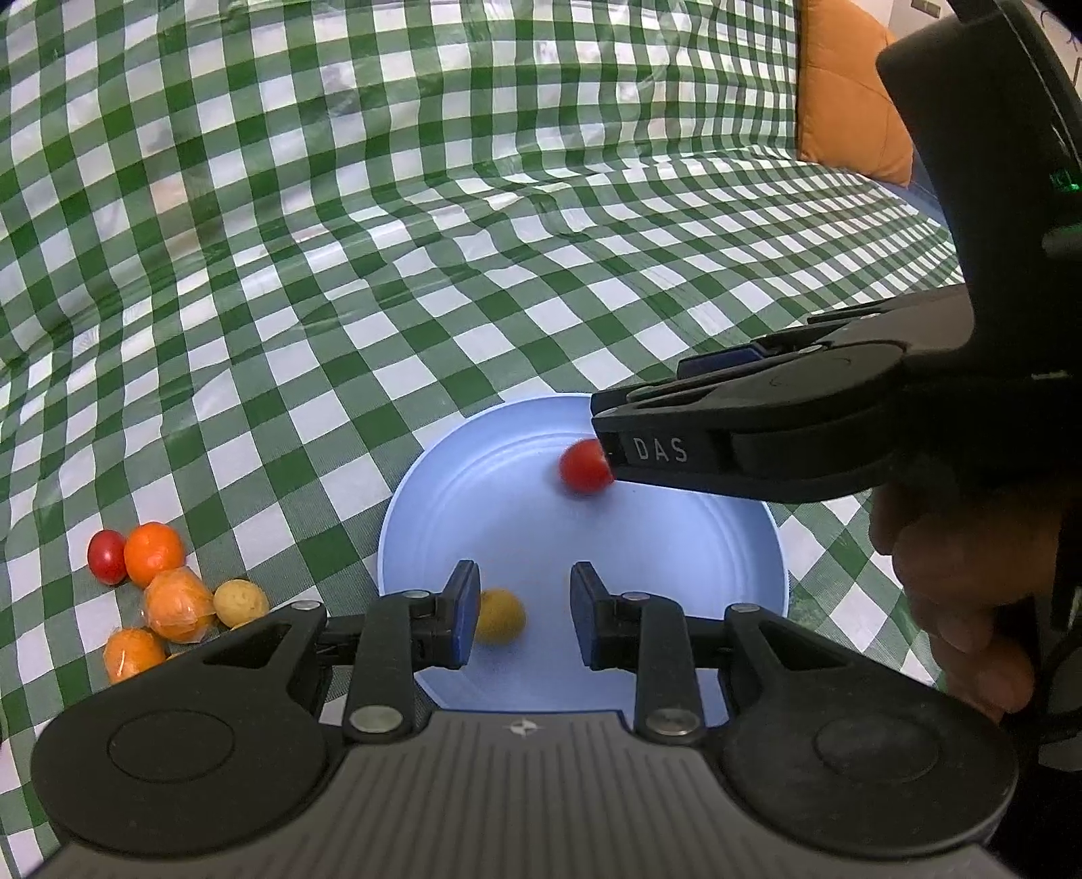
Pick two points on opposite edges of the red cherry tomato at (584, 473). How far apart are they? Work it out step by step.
True span ≈ 2.9 cm
Edge pixels: (572, 444), (594, 495)
Span in the image = √((594 - 572)² + (495 - 444)²) = 56 px
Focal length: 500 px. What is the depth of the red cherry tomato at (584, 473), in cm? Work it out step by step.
Depth = focal length · true span / span in the image = 500 · 2.9 / 56 = 25.9 cm
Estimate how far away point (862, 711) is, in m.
0.05
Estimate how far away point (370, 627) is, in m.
0.09
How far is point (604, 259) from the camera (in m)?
0.41
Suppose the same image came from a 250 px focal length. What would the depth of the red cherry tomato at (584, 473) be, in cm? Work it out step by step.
Depth = focal length · true span / span in the image = 250 · 2.9 / 56 = 12.9 cm
